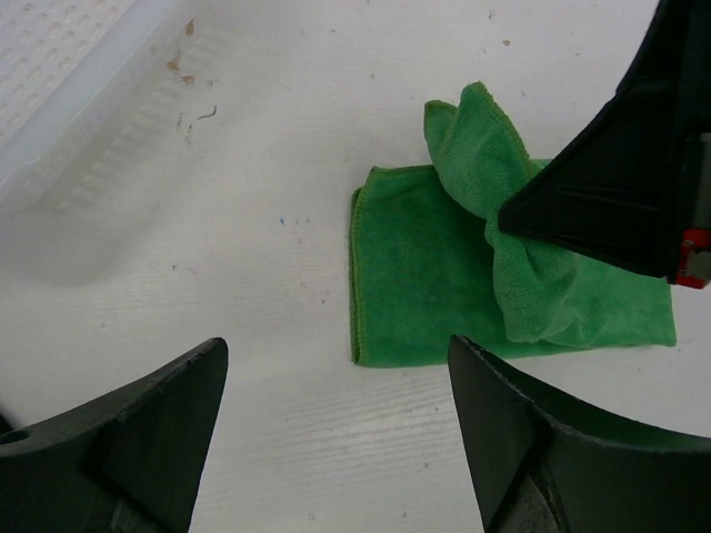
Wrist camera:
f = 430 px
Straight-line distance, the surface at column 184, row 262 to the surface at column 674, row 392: 0.409m.
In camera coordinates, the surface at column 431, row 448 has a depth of 0.311m.
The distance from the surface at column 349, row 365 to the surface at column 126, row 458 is 0.228m.
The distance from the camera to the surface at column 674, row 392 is 0.367m.
